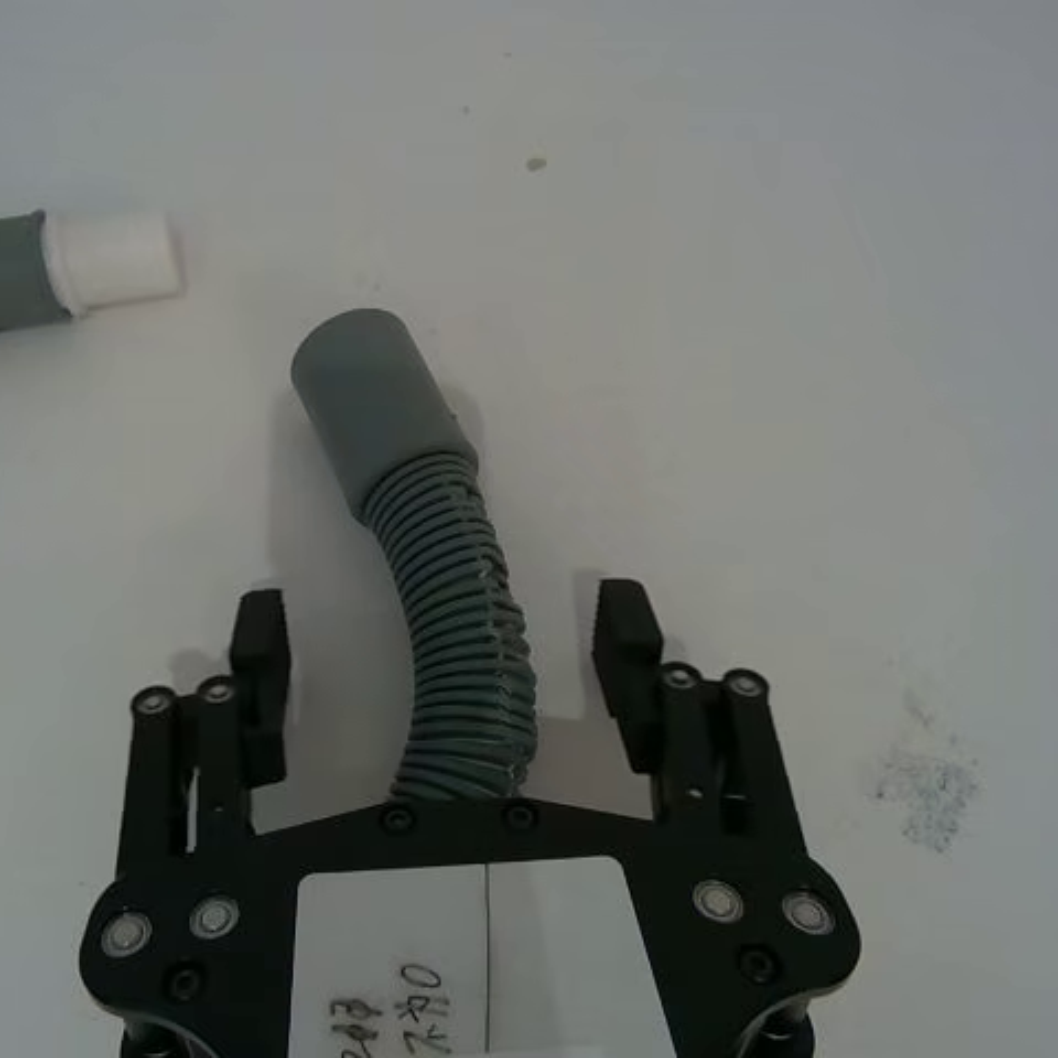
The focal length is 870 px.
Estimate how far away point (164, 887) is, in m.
0.109
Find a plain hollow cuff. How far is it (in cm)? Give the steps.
Position in the image: (364, 397)
Edges: (332, 320), (403, 462)
Size in pixels = √((403 − 332)² + (462 − 320)²) = 159 px
Real size ≈ 3.3 cm
Depth = focal length × real size / size in pixels = 870 × 3.3 / 159 = 18.1 cm
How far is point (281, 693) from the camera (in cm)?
15.9
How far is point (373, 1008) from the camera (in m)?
0.092
